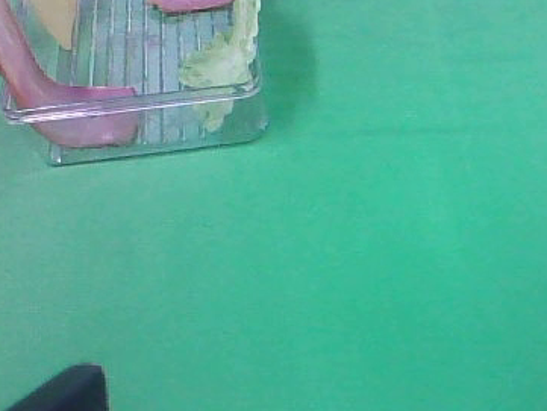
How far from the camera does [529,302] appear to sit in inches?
14.03

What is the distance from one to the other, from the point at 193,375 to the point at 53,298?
8.4 centimetres

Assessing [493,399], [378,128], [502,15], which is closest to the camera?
[493,399]

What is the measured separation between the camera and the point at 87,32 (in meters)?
0.501

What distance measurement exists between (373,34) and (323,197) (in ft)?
0.431

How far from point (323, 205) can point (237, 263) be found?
56mm

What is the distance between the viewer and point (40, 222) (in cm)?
41.6

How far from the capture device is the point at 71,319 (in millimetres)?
380

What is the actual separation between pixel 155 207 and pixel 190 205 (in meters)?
0.018

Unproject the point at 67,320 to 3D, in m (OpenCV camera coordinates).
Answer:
(-0.099, 0.056, 0.379)

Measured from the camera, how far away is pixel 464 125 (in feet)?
1.399

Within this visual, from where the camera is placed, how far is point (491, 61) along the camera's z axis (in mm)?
454

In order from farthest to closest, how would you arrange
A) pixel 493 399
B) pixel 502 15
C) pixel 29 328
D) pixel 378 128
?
1. pixel 502 15
2. pixel 378 128
3. pixel 29 328
4. pixel 493 399

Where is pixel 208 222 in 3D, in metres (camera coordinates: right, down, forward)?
(-0.034, 0.009, 0.405)

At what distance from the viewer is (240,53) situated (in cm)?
40.4

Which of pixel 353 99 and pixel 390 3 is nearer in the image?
pixel 353 99

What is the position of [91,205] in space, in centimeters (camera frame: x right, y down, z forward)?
(-9.6, 0.0, 41.9)

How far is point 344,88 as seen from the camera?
452 mm

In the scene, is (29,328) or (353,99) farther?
(353,99)

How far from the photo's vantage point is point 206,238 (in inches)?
15.71

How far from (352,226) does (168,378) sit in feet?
0.389

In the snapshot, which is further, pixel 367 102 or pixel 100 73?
pixel 100 73

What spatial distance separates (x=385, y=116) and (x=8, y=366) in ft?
0.774
